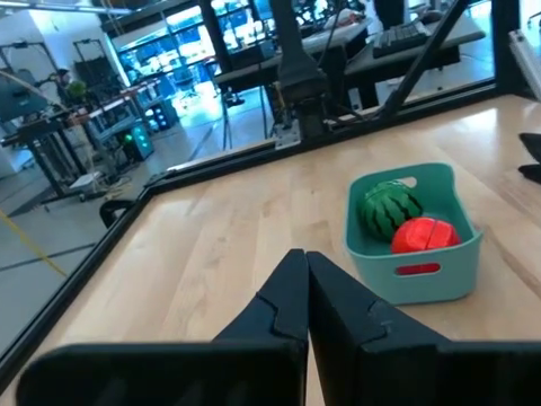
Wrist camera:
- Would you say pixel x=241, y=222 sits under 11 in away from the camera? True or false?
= False.
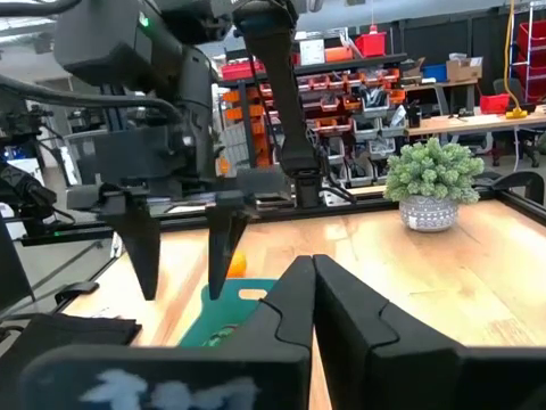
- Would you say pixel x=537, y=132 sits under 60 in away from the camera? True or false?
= False.
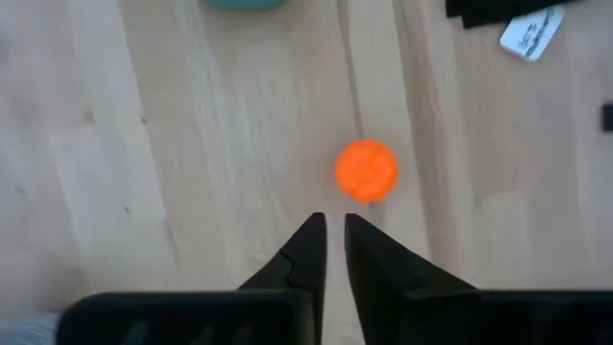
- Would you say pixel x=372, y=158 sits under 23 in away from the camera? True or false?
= True.
